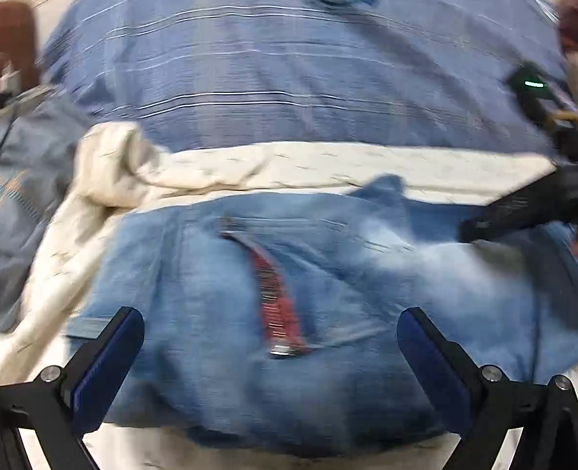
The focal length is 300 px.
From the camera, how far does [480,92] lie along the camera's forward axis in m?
0.41

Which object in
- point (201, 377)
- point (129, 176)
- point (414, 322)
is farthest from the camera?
point (129, 176)

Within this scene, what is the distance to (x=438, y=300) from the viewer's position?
17.4 cm

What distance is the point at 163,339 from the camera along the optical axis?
5.16 inches

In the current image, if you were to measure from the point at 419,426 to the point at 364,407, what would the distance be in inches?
1.33

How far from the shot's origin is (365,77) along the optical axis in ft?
1.34

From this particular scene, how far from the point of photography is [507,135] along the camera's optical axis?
1.402ft

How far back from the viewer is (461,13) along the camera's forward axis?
37.1 centimetres

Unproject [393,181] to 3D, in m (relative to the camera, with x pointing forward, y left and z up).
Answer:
(0.281, -0.103, 0.052)

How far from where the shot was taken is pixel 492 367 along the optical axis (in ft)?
0.22

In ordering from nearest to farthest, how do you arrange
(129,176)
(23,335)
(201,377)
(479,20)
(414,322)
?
(414,322), (201,377), (23,335), (129,176), (479,20)

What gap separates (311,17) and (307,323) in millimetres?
451

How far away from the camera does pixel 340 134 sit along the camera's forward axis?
43.4 centimetres

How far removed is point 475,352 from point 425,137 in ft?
1.26

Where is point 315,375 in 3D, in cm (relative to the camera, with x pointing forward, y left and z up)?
(12.9, -1.3, -6.5)

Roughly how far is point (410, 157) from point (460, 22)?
30.1 centimetres

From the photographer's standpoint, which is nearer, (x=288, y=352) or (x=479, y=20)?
(x=288, y=352)

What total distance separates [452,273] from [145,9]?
57.2 cm

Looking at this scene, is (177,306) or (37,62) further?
(37,62)

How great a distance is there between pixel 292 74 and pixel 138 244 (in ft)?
1.14

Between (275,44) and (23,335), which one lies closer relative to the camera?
(23,335)

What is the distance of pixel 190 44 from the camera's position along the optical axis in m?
0.38

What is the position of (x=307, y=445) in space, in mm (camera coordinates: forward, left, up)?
(108, -10, -92)
